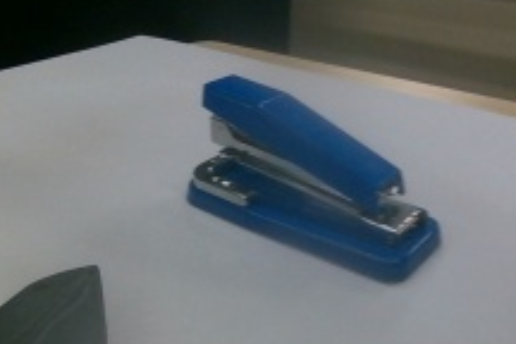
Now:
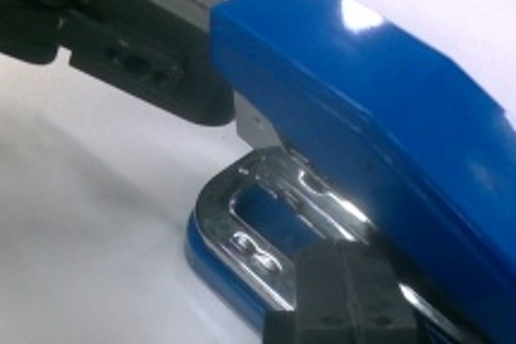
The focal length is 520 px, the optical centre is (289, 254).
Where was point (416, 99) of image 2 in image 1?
[274, 101]
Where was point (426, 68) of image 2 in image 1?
[277, 94]
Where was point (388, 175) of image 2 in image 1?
[266, 123]
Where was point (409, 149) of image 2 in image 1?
[272, 113]
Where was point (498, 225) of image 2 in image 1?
[302, 131]
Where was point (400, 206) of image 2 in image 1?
[272, 134]
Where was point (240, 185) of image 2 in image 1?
[211, 163]
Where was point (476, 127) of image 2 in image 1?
[294, 108]
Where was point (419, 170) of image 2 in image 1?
[275, 118]
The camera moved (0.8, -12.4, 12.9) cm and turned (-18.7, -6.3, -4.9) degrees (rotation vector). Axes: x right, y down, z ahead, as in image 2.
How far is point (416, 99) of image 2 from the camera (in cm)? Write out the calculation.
Same point in image 1: (274, 101)
Lens distortion: small
Corrected for the turn = (274, 101) rotated by (18.7, 6.3, 4.9) degrees = (358, -111)
Shift in y = -111 - 99 = -210 px
Pixels from centre = -111 - 254 = -365 px
Depth = (focal length · move down - pixels from centre · move ahead) / shift = (520 · (-12.4) - (-365) · 12.9) / (-210) = (-6448 - (-4708.5)) / (-210) = -1739.5 / (-210) = 8.3 cm
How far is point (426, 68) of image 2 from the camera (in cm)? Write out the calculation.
Same point in image 1: (277, 94)
Lens distortion: small
Corrected for the turn = (277, 94) rotated by (18.7, 6.3, 4.9) degrees = (362, -120)
Shift in y = -120 - 68 = -188 px
Pixels from centre = -120 - 254 = -374 px
Depth = (focal length · move down - pixels from centre · move ahead) / shift = (520 · (-12.4) - (-374) · 12.9) / (-188) = (-6448 - (-4824.6)) / (-188) = -1623.4 / (-188) = 8.6 cm
